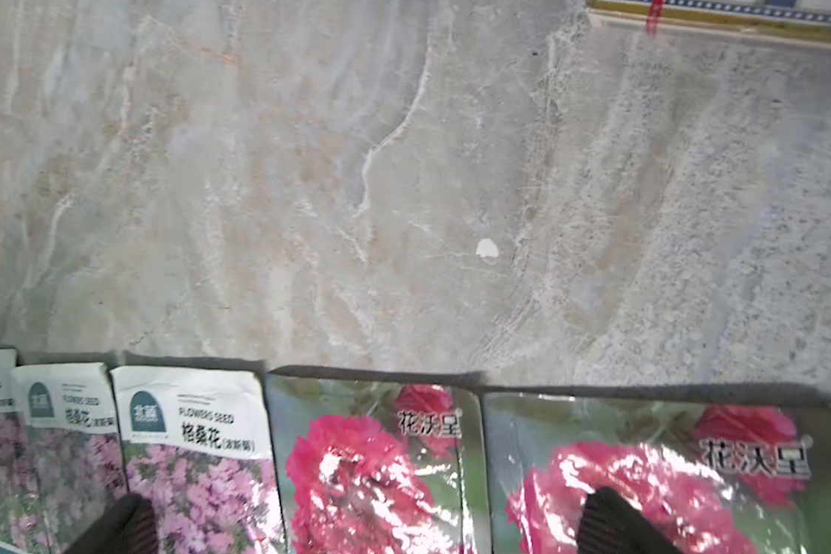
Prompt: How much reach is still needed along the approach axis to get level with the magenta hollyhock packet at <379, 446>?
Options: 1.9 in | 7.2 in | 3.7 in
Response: 3.7 in

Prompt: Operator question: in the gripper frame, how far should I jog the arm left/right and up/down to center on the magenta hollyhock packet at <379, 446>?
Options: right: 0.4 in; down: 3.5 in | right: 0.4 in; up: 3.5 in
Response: right: 0.4 in; down: 3.5 in

